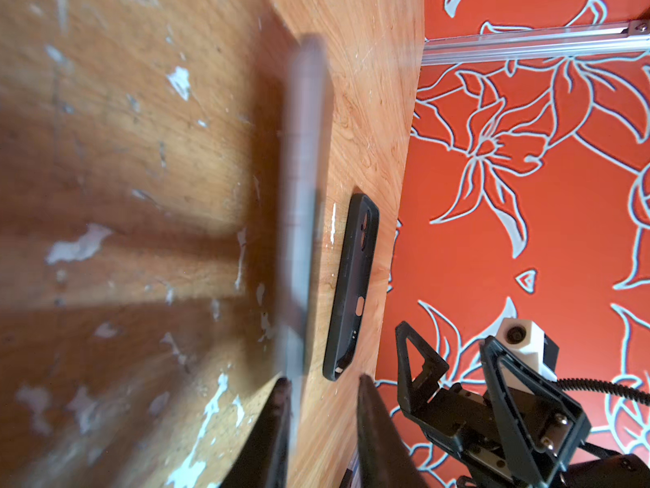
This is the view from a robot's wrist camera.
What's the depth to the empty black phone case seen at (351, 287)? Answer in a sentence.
The camera is 244 millimeters from the empty black phone case seen at (351, 287).

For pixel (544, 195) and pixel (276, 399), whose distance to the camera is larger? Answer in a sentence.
Pixel (544, 195) is the more distant one.

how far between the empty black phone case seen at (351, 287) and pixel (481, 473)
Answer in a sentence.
It comes to 179 millimeters.

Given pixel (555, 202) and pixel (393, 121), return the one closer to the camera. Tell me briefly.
Should be pixel (393, 121).

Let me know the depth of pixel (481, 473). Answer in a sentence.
I'd estimate 237 millimeters.

